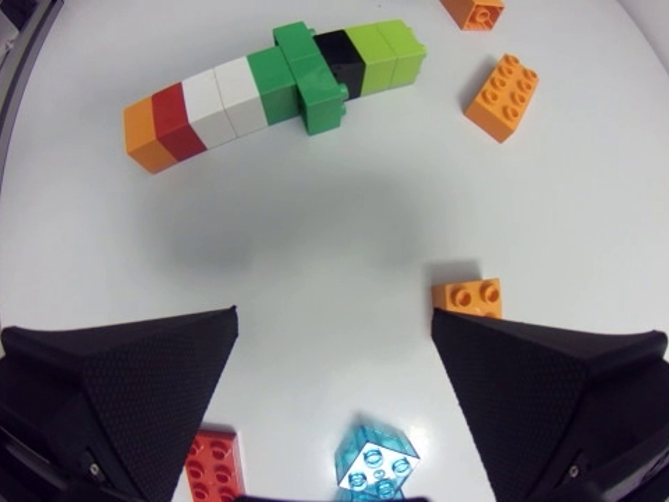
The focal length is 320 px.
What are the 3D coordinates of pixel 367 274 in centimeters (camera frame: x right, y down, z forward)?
(1.7, 1.2, 16.1)

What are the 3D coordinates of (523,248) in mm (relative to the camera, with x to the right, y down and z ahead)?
(113, 0, 166)

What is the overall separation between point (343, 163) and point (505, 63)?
0.445 feet

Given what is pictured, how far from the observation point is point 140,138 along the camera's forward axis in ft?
0.439

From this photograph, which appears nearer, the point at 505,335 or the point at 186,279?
the point at 505,335

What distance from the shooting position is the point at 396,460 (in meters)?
0.130

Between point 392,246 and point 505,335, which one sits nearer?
point 505,335

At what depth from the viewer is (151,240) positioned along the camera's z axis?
159 millimetres

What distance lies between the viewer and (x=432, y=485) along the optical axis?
0.145 metres

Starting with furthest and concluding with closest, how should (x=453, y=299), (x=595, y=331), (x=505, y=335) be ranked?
(x=595, y=331) > (x=453, y=299) > (x=505, y=335)

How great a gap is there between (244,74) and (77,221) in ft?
0.473

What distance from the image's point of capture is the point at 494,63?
185 mm

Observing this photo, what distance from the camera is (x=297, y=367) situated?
0.153 metres

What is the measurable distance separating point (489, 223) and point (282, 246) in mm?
117

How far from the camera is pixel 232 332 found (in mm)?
109

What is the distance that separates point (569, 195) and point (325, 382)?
197 mm

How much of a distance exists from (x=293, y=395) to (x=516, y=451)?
0.117 metres

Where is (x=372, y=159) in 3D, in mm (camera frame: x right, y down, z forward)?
(21, -50, 170)

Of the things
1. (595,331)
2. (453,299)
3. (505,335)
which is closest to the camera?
(505,335)

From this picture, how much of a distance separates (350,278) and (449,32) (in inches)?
7.76

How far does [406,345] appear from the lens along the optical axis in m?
0.157

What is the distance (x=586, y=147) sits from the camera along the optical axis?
18.0cm

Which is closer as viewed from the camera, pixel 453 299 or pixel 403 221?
pixel 453 299
